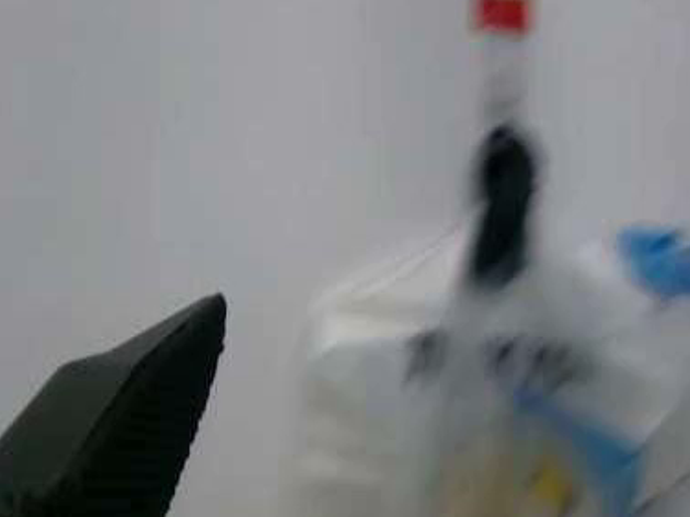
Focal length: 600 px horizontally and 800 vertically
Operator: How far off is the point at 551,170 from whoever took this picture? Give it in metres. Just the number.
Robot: 0.469
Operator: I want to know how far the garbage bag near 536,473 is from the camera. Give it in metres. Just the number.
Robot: 0.451
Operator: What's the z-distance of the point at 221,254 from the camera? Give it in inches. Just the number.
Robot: 15.9
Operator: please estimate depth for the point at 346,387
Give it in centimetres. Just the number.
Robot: 40.5
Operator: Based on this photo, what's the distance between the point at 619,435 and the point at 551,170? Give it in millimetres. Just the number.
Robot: 177
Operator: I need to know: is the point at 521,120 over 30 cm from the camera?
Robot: Yes
